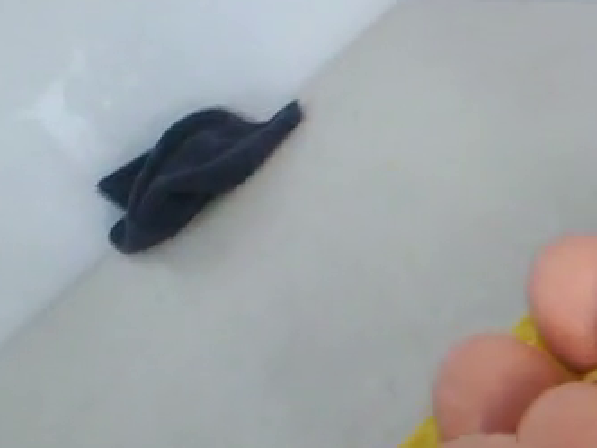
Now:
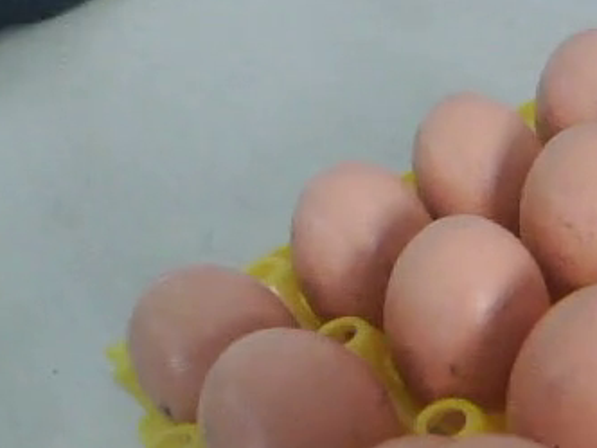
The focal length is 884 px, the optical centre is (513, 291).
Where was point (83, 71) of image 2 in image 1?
[279, 225]
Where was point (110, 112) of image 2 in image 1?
[304, 263]
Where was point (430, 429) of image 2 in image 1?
out of view
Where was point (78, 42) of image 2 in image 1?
[271, 196]
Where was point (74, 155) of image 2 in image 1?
[281, 313]
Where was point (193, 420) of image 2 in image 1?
out of view
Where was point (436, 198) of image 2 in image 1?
[555, 343]
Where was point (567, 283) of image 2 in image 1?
out of view
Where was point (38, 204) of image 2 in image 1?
[260, 368]
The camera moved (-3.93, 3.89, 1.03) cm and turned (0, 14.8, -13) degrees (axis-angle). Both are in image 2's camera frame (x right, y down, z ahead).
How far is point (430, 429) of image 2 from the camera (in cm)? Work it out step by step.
Same point in image 1: out of view, so can't triangulate
Depth by eye ≈ 20.2 cm
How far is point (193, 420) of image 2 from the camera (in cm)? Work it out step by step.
Same point in image 1: out of view, so can't triangulate
Depth by eye ≈ 22.1 cm
